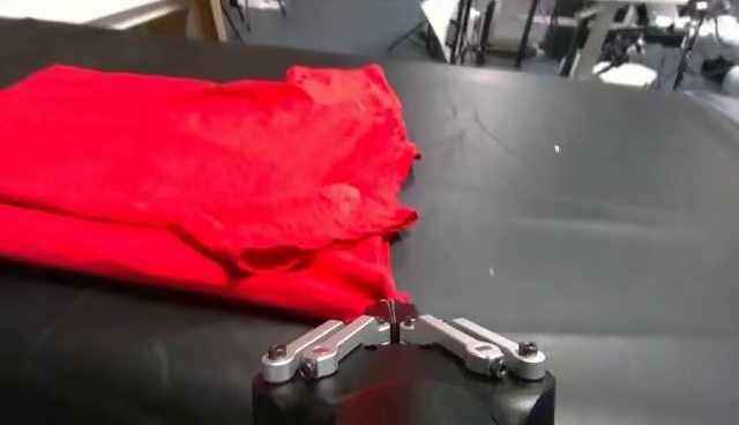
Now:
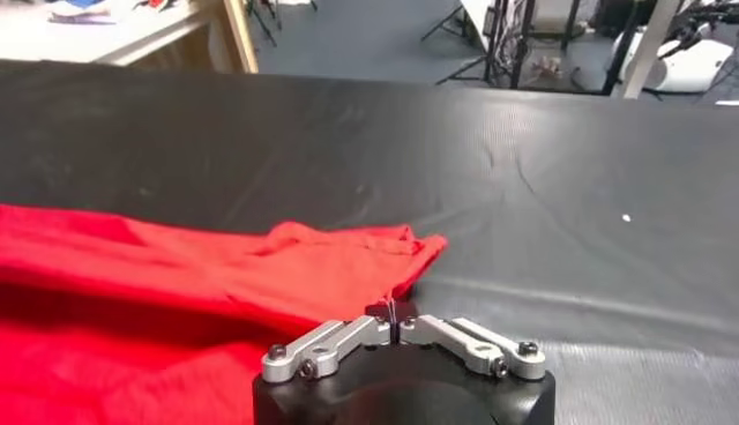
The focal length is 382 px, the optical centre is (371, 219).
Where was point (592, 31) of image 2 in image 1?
[542, 52]
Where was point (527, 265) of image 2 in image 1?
[483, 175]
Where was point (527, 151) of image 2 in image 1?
[487, 108]
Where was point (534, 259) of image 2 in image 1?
[488, 172]
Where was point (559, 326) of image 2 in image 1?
[507, 210]
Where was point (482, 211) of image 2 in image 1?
[448, 143]
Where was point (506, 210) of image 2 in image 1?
[467, 143]
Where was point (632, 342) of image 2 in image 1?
[559, 220]
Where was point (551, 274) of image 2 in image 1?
[501, 181]
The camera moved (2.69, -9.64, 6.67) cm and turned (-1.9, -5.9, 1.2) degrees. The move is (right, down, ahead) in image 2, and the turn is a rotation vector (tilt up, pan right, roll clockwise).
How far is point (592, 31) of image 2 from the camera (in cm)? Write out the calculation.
Match in image 1: (542, 52)
Lens distortion: small
Without the rotation = (542, 52) rotated by (1.9, 5.9, -1.2) degrees = (591, 23)
Shift in y = 23 - 31 = -8 px, too small to triangulate
Depth ≈ 312.5 cm
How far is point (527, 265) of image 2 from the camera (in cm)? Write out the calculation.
Match in image 1: (483, 175)
Lens distortion: small
Without the rotation = (483, 175) rotated by (1.9, 5.9, -1.2) degrees = (527, 157)
Shift in y = 157 - 265 = -108 px
Pixels from centre = 157 - 219 = -62 px
Depth = (focal length * move down - pixels from centre * move ahead) / shift = (382 * (-9.64) - (-62) * 6.67) / (-108) = (-3682.48 - (-413.54)) / (-108) = -3268.94 / (-108) = 30.3 cm
